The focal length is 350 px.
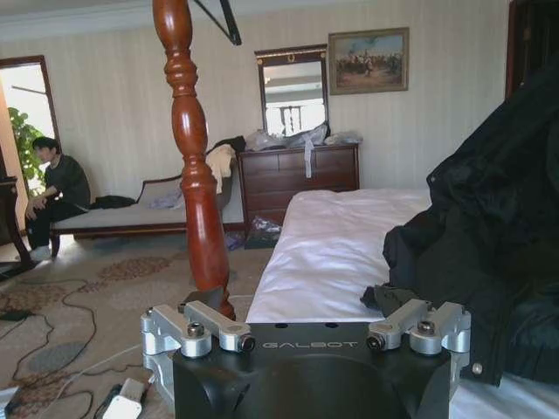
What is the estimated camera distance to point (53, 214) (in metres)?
3.274

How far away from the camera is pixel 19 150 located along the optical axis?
4430 mm

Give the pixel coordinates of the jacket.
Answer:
(489, 236)

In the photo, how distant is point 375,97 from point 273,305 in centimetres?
350.2

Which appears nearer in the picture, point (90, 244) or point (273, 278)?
point (273, 278)

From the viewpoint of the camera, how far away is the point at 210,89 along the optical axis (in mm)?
3752

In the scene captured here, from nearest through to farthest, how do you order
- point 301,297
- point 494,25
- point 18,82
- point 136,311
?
1. point 301,297
2. point 136,311
3. point 494,25
4. point 18,82

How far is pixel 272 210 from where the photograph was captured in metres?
3.447

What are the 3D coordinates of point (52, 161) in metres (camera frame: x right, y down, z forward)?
(-2.199, -0.503, 3.275)

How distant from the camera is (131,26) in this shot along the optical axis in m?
3.693

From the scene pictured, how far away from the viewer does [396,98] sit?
3625mm

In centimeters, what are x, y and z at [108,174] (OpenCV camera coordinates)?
(-203.0, -47.0, 401.7)

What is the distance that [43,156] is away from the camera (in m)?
3.213

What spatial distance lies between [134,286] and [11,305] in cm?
77.0

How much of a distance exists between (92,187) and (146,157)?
2.548 feet

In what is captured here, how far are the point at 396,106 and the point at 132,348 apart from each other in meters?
3.312

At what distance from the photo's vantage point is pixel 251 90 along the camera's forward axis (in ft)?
12.206

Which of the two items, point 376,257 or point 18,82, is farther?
point 18,82
